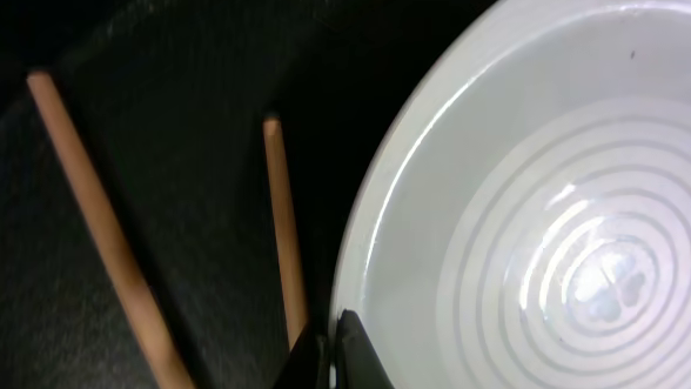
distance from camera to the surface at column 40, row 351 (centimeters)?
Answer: In this image, the depth of the surface at column 40, row 351 is roughly 9.8 centimeters.
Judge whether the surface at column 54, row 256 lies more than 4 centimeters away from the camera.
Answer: Yes
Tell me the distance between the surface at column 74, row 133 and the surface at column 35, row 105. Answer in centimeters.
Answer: The straight-line distance between the surface at column 74, row 133 and the surface at column 35, row 105 is 1.0 centimeters.
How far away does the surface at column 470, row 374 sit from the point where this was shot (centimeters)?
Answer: The surface at column 470, row 374 is at a depth of 11.8 centimeters.
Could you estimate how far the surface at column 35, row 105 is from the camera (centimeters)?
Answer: The scene depth at the surface at column 35, row 105 is 8.6 centimeters.
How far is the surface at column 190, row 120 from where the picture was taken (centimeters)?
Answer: The distance between the lens and the surface at column 190, row 120 is 9.3 centimeters.
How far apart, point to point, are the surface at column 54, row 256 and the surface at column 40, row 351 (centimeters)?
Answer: The surface at column 40, row 351 lies at a distance from the surface at column 54, row 256 of about 2.7 centimeters.
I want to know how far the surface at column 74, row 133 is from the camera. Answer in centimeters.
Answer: The surface at column 74, row 133 sits 8.9 centimeters from the camera.
